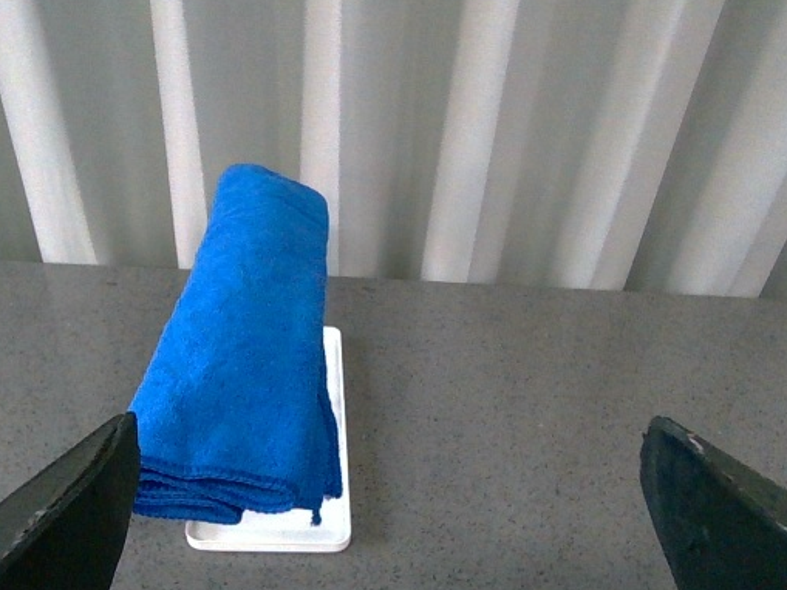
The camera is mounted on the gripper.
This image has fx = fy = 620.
According to the camera on the gripper, do we move up or down to point at the white tray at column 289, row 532?
Answer: Down.
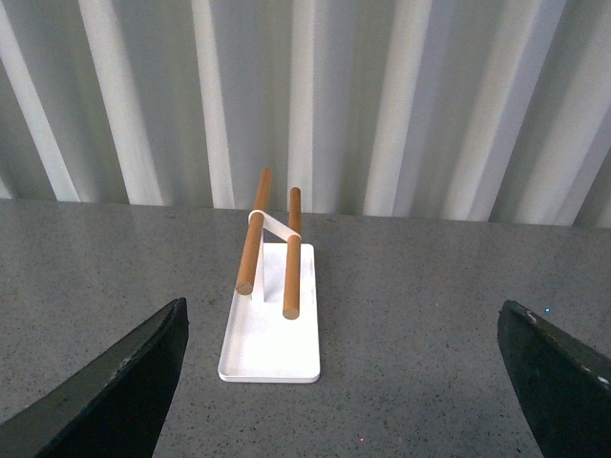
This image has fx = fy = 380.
According to the camera on the gripper, do we move up or down to point at the white tray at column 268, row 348?
Answer: Down.
